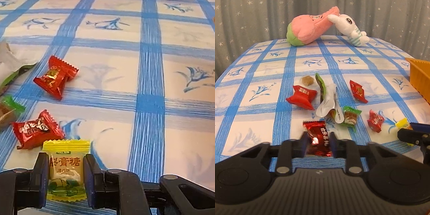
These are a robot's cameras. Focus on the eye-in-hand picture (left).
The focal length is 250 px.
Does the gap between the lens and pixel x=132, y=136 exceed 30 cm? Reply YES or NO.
NO.
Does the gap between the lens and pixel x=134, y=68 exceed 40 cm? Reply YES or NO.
NO.
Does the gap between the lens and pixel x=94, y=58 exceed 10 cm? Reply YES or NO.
YES.
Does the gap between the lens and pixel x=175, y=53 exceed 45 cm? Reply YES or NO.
NO.
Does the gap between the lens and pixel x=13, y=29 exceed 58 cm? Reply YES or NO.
NO.
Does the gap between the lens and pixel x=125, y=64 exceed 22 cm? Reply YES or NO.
YES.
